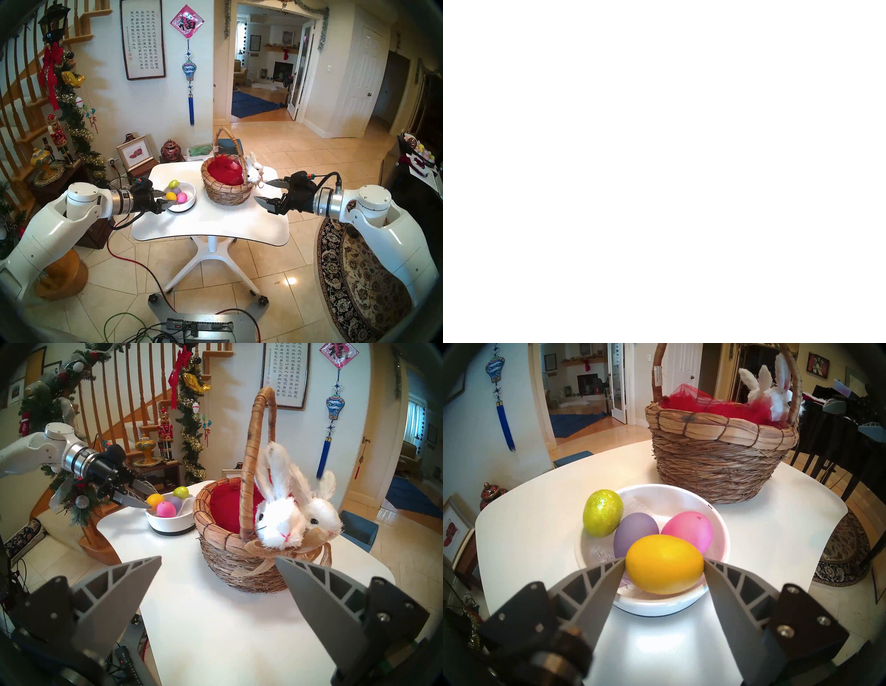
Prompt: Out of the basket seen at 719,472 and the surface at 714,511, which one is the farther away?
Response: basket seen at 719,472

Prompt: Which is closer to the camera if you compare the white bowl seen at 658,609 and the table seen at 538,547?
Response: white bowl

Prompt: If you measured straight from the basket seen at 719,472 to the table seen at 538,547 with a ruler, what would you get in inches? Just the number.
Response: 9.7

